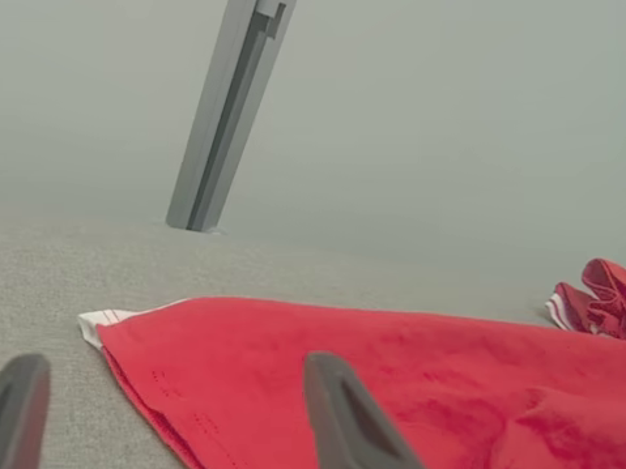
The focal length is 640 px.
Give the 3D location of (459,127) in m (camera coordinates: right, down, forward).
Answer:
(0.175, -0.127, 0.862)

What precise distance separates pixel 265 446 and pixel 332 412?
0.565ft

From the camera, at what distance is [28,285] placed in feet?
0.99

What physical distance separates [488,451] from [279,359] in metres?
0.10

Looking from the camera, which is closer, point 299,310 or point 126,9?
point 299,310

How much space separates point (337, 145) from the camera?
809mm

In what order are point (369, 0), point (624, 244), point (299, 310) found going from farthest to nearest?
point (624, 244) → point (369, 0) → point (299, 310)

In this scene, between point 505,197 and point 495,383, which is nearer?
point 495,383

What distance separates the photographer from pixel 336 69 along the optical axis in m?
0.76

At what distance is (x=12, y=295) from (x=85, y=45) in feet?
1.36

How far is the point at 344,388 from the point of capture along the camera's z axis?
9.4 centimetres

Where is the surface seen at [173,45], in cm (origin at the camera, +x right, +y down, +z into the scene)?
(-14.2, -19.1, 67.0)

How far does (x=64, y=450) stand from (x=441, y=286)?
0.36 metres

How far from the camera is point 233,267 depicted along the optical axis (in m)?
0.41

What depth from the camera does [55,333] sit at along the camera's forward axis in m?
0.27

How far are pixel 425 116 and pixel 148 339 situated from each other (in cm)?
61.8

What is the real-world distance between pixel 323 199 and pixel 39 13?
0.40m

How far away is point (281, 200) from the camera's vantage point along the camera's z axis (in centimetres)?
81.8

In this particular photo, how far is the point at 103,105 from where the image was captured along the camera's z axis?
2.184 feet

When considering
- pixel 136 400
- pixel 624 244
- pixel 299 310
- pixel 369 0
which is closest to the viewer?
pixel 136 400

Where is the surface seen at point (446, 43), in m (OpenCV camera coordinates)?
(0.146, -0.211, 0.800)

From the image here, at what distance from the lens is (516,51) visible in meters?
0.84

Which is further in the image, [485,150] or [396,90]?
[485,150]
